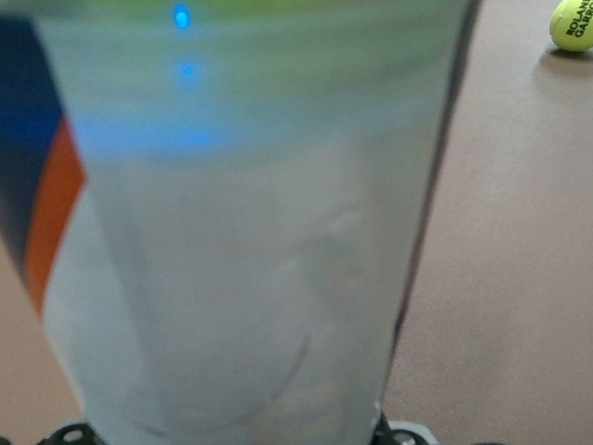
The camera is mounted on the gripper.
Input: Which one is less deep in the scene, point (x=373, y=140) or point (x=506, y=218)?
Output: Point (x=373, y=140).
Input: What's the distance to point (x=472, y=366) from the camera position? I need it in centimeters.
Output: 24.0 cm.
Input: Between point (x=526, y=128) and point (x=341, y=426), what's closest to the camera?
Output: Point (x=341, y=426).
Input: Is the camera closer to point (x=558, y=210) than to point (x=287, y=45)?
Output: No.
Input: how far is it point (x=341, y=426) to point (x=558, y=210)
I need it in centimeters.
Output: 33.4 cm.
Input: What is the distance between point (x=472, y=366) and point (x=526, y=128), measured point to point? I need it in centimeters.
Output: 28.5 cm.
